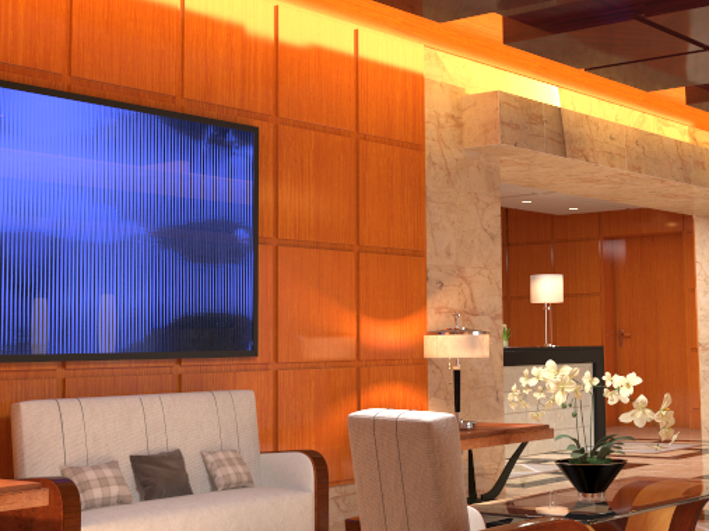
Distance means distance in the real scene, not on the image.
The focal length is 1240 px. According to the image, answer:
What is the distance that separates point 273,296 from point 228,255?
525mm

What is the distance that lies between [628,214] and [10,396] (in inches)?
471

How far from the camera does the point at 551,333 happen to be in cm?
1785

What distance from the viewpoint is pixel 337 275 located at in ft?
28.0

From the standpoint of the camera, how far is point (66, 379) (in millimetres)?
6860

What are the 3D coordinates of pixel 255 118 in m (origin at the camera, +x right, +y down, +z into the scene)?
(-0.63, -0.95, 8.04)

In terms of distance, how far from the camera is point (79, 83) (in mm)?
7028

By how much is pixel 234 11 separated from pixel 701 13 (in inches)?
117

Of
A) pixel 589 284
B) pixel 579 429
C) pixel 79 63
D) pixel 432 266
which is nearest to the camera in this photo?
pixel 79 63

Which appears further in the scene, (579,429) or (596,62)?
(579,429)

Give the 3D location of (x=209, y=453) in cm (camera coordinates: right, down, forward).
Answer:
(-80, 105, 710)

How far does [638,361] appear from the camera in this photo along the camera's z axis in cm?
1730

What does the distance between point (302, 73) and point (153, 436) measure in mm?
2759

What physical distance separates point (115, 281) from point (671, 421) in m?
3.25

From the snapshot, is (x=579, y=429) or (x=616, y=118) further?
(x=579, y=429)

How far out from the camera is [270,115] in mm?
8118

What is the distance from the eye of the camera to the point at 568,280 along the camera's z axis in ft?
58.1

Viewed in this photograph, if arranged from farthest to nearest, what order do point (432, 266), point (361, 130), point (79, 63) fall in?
point (432, 266) → point (361, 130) → point (79, 63)

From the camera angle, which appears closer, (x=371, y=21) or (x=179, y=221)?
(x=179, y=221)

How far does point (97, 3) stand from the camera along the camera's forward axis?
7.12 m

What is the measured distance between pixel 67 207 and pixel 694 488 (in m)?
3.59

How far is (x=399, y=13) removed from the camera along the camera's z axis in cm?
922

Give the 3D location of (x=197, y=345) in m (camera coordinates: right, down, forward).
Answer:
(-0.92, 0.47, 7.49)
